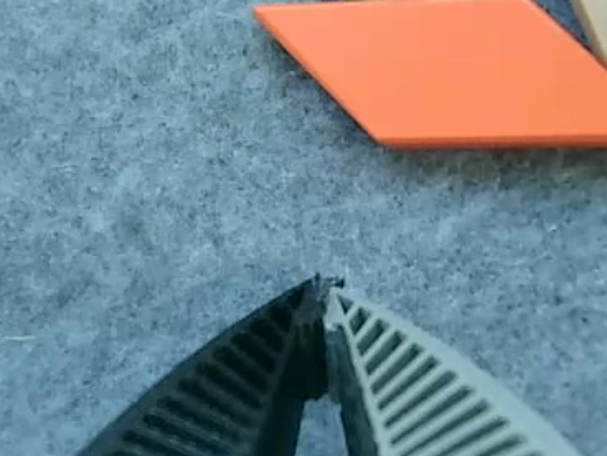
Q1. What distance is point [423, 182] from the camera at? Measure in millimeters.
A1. 134 mm

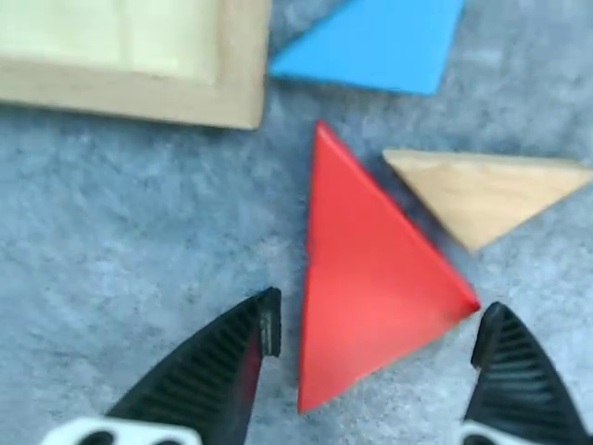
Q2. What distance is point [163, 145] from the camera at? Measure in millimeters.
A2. 100 mm

